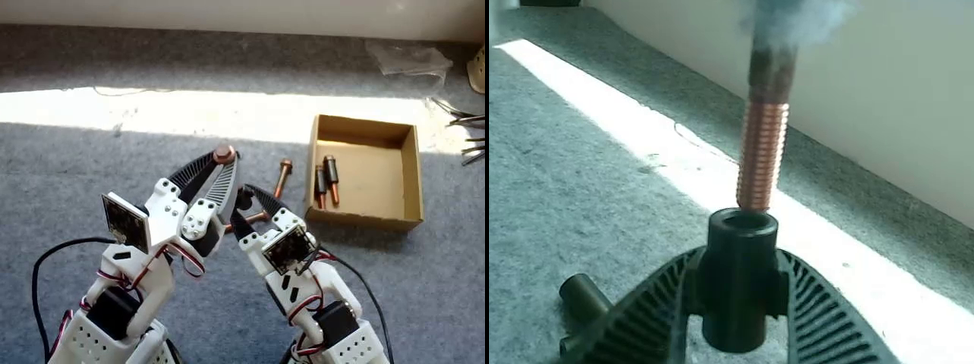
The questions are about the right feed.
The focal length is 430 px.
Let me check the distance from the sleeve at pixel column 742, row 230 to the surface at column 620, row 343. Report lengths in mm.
37 millimetres.

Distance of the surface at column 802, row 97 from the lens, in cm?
51.7 centimetres.

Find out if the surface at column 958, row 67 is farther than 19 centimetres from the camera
Yes.

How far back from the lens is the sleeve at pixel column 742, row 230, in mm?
107 millimetres.

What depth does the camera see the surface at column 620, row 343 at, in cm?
8.7 centimetres.

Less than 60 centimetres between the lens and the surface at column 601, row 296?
Yes.

